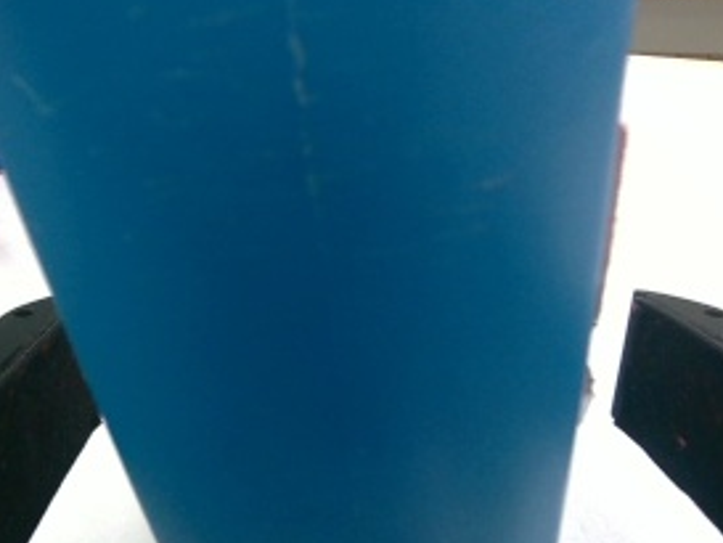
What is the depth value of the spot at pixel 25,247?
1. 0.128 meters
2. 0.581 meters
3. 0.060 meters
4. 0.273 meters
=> 4.
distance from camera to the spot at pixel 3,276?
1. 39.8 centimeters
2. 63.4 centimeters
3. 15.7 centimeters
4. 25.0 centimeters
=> 4.
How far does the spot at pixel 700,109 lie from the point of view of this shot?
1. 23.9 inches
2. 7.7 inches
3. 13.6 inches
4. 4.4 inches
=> 3.
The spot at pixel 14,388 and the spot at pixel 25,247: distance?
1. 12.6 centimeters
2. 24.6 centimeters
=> 2.
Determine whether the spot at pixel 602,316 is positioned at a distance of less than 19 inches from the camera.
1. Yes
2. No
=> 1.
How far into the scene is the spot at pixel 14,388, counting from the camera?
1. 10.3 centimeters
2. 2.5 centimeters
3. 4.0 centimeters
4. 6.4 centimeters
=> 4.
